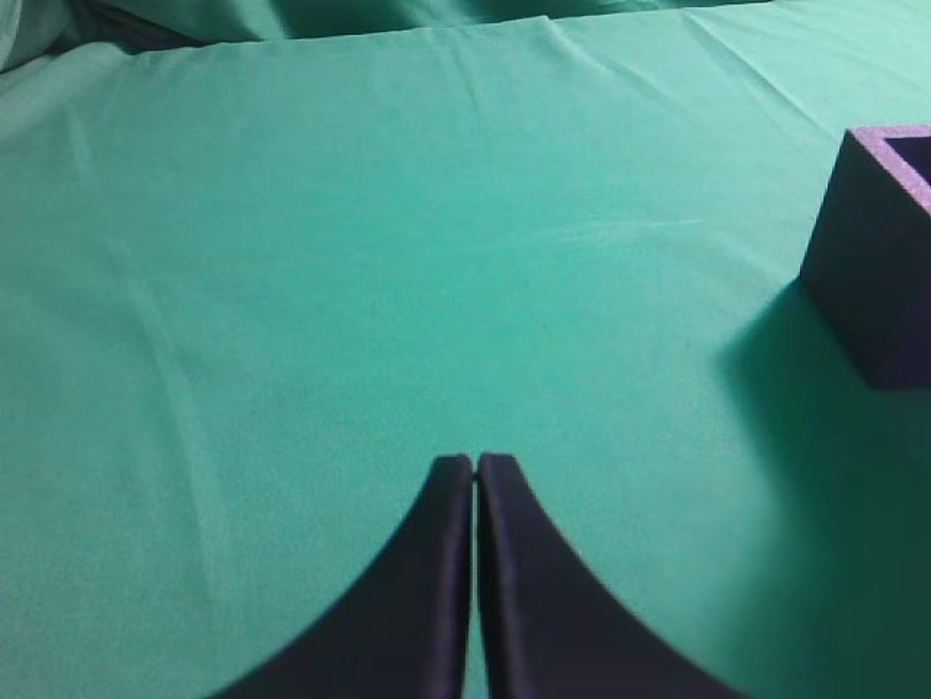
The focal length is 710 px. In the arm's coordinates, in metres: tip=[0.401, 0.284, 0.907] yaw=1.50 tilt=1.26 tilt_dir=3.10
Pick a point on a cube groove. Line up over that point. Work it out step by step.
Cube groove: pixel (873, 278)
Spot straight below the gripper: below the picture
Offset right in the picture ≈ 0.154 m
Offset up in the picture ≈ 0.164 m
Picture right, in the arm's axes = (cos(yaw), sin(yaw)) = (cos(1.50), sin(1.50)) = (0.071, 0.997)
Picture up, in the arm's axes = (-sin(yaw), cos(yaw)) = (-0.997, 0.071)
Move = offset right · picture right + offset up · picture up = 0.154 · (0.071, 0.997) + 0.164 · (-0.997, 0.071) = (-0.153, 0.165) m
New position = tip + move = (0.401, 0.284) + (-0.153, 0.165) = (0.248, 0.449) m
Distance to move = √((-0.153)² + 0.165²) = 0.225 m
Lined up before moving (within 0.02 m)? 0.225 ≥ 0.02, so no
